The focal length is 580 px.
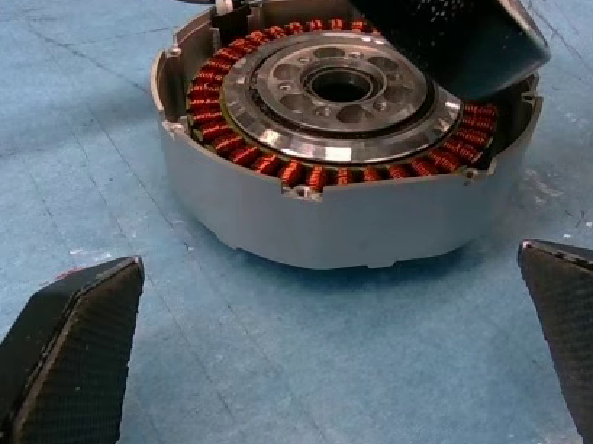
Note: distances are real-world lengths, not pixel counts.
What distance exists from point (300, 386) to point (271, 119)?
0.06 m

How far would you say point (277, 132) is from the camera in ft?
0.43

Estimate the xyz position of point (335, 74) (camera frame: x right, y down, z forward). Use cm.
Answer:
(1.0, -3.9, 15.1)

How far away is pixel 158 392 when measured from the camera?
4.54 inches

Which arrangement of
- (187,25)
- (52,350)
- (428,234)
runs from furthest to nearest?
(187,25)
(428,234)
(52,350)

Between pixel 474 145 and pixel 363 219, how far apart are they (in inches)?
1.46

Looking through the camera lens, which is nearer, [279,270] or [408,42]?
[408,42]

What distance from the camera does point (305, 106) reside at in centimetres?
13.9

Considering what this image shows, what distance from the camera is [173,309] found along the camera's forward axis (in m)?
0.13

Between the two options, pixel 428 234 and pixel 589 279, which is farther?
pixel 428 234

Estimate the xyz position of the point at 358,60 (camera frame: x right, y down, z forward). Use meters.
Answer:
(0.017, -0.044, 0.153)

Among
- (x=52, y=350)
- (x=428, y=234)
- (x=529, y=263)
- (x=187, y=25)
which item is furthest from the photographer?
(x=187, y=25)

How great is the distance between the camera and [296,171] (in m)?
0.13

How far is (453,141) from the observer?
0.14 meters

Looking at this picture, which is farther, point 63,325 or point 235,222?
point 235,222

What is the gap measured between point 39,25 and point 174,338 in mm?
156

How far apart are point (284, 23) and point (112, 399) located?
0.408 ft

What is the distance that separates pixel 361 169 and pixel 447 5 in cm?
4.1

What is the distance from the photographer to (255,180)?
0.11m

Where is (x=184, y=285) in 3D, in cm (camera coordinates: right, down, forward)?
(-2.6, 1.5, 13.3)

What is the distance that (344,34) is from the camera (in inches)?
6.41

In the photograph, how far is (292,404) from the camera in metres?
0.12

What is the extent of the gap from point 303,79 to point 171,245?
54mm
